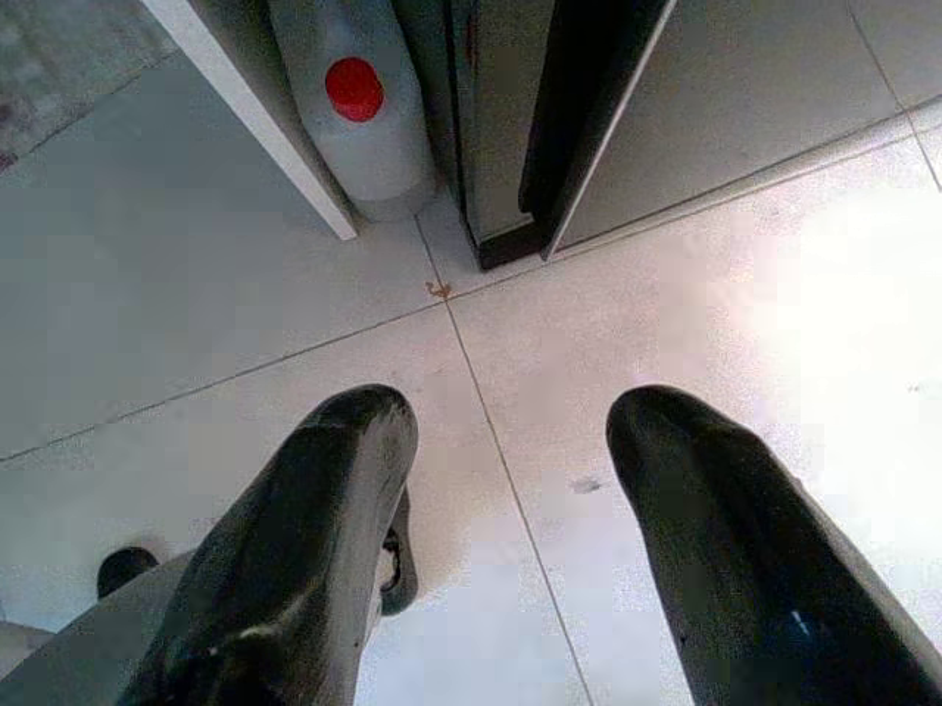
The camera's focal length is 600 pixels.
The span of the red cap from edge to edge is 4 cm.
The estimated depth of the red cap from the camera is 46 cm.
